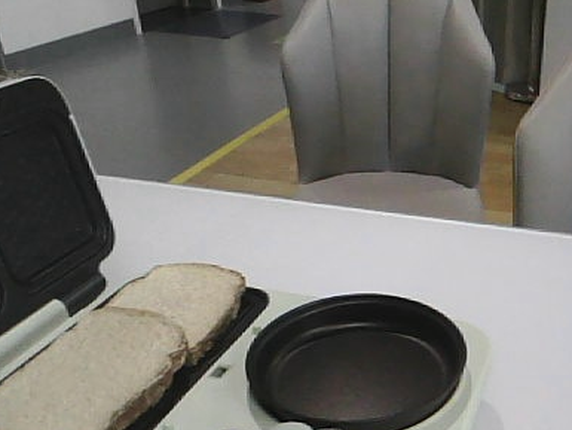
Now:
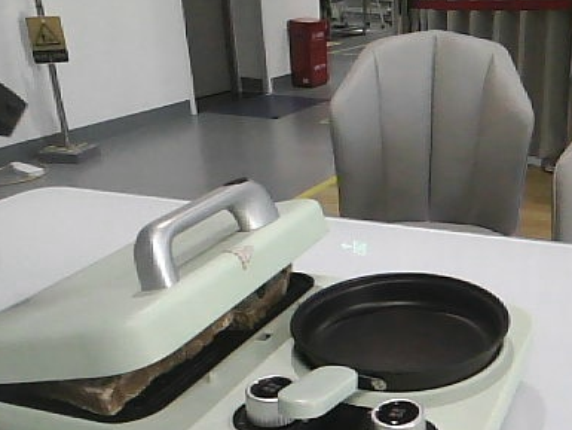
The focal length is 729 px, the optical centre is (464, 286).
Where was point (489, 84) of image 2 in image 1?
[448, 28]
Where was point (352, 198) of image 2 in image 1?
[308, 150]
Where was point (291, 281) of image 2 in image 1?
[244, 301]
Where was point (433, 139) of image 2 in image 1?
[391, 86]
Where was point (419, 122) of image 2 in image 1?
[377, 69]
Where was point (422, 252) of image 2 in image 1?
[381, 241]
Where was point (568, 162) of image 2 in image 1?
[530, 127]
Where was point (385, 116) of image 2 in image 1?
[340, 63]
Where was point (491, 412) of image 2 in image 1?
out of view
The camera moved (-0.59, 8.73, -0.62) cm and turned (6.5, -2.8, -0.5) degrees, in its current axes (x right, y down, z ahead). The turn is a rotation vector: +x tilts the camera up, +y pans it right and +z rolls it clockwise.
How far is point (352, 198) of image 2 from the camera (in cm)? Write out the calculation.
Match in image 1: (308, 150)
Lens distortion: small
With the camera's turn undone = (308, 150) rotated by (-6.5, 2.8, 0.5) degrees = (348, 234)
Parallax in y = 234 - 198 = 36 px
Pixels from centre = 234 - 286 = -52 px
Depth = (focal length × move down - pixels from centre × move ahead) / parallax = (729 × 8.73 - (-52) × (-0.62)) / 36 = (6364.17 - 32.24) / 36 = 6331.93 / 36 = 175.9 cm
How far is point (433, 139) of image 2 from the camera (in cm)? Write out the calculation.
Match in image 1: (391, 86)
Lens distortion: small
With the camera's turn undone = (391, 86) rotated by (-6.5, 2.8, 0.5) degrees = (430, 173)
Parallax in y = 173 - 139 = 34 px
Pixels from centre = 173 - 286 = -113 px
Depth = (focal length × move down - pixels from centre × move ahead) / parallax = (729 × 8.73 - (-113) × (-0.62)) / 34 = (6364.17 - 70.06) / 34 = 6294.11 / 34 = 185.1 cm
